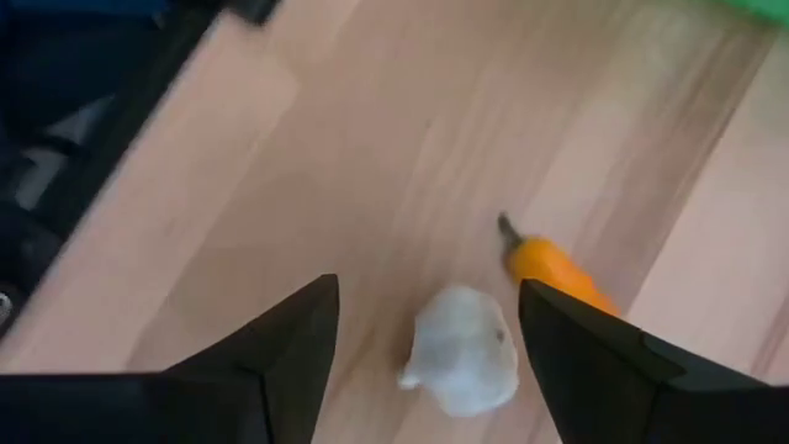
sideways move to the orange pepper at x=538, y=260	3cm to the right.
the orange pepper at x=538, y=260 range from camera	13cm.
